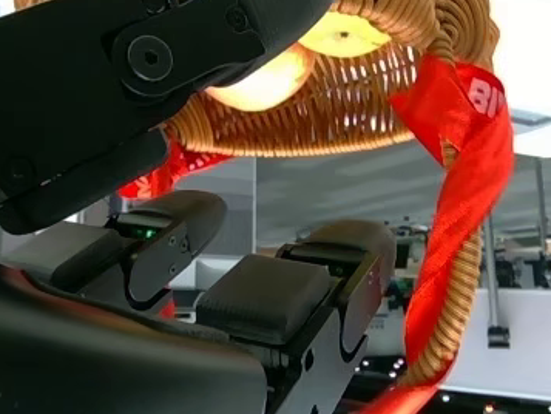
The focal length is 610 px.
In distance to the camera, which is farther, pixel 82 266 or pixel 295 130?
pixel 295 130

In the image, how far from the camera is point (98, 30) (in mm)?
80

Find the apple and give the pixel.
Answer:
[264, 79]

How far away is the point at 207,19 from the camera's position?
0.294 feet

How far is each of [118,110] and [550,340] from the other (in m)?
1.50

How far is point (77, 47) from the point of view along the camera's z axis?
0.258ft

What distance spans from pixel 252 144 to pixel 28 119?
0.729 feet

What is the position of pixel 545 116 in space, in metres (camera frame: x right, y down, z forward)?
(0.243, -0.082, 0.548)

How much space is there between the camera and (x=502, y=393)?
1424mm

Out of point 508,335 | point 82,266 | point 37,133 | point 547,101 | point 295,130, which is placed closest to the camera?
point 37,133

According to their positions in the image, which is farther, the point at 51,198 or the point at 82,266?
the point at 82,266

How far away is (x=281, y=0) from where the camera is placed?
100 millimetres

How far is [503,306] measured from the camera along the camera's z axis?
4.774ft

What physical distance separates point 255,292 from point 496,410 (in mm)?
5208

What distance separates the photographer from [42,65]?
0.249 ft

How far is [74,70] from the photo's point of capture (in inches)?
3.09

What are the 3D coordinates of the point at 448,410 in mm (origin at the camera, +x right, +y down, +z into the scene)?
(1434, 1685, 5139)
